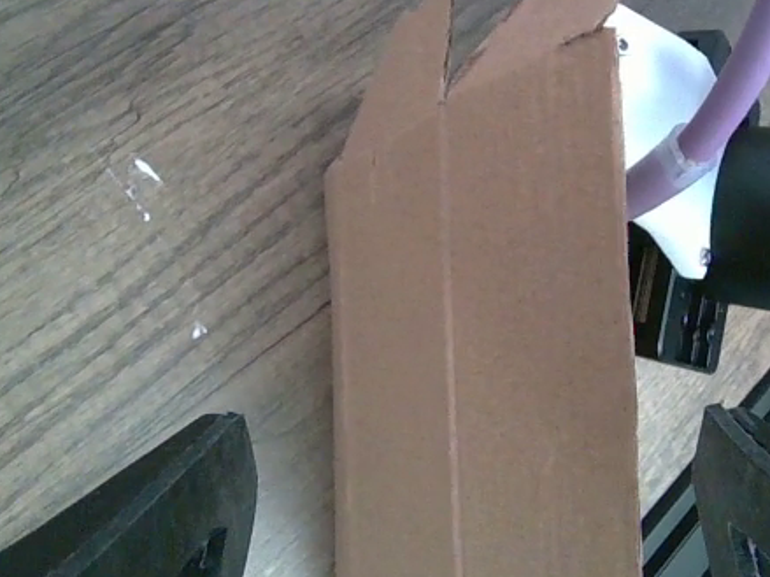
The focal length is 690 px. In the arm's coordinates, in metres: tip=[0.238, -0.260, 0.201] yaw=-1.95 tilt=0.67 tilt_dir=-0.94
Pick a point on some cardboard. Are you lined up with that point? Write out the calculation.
Cardboard: at (525, 300)
Going straight down, the gripper lands at: (288, 342)
Error right in the image ≈ 0.028 m
Error up in the image ≈ 0.019 m
Image right, in the arm's axes = (cos(yaw), sin(yaw)) = (cos(-1.95), sin(-1.95)) = (-0.370, -0.929)
Image up, in the arm's axes = (-sin(yaw), cos(yaw)) = (0.929, -0.370)
Move = error right × image right + error up × image up = 0.028 × (-0.370, -0.929) + 0.019 × (0.929, -0.370) = (0.007, -0.033) m
Goal = tip + move = (0.238, -0.260) + (0.007, -0.033) = (0.245, -0.293) m
Length of the move = √(0.007² + (-0.033)²) = 0.034 m
Lined up (within 0.02 m)? 0.034 ≥ 0.02, so no
